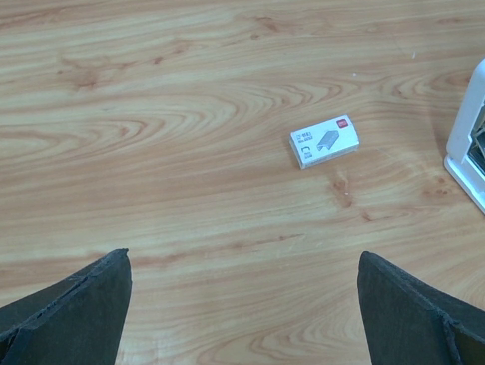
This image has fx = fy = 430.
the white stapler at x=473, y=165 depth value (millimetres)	360
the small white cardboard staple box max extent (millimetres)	56
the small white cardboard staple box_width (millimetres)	33
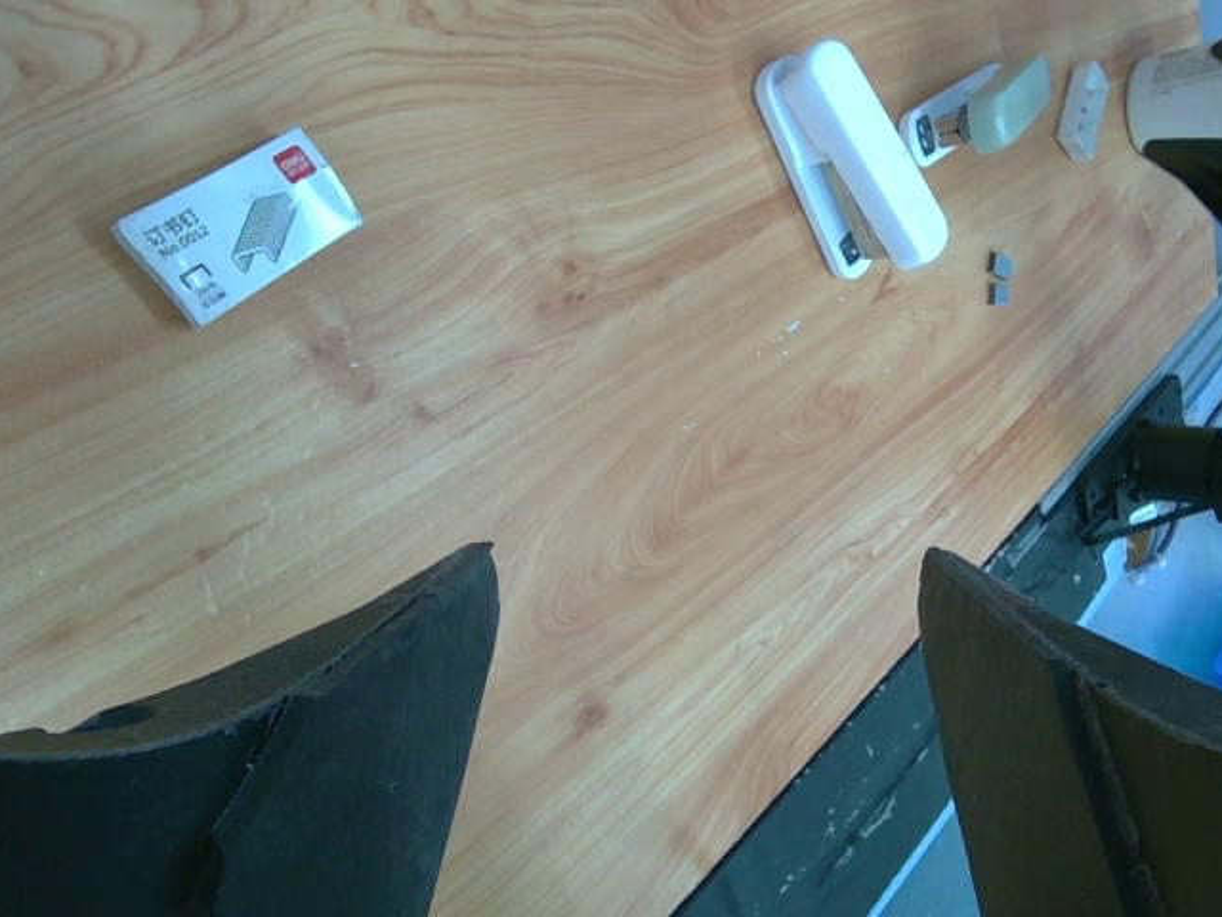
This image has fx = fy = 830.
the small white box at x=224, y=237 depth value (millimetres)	216
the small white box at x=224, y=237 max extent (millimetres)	54
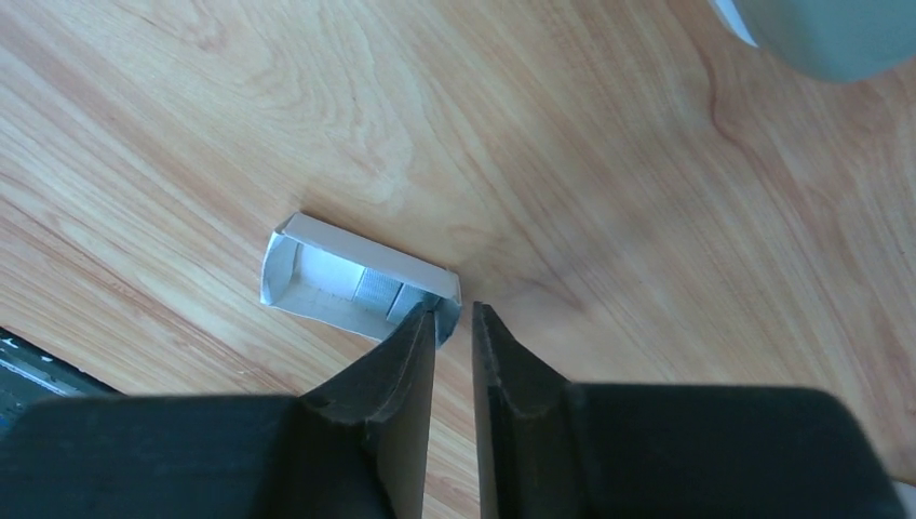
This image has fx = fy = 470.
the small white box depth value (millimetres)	151
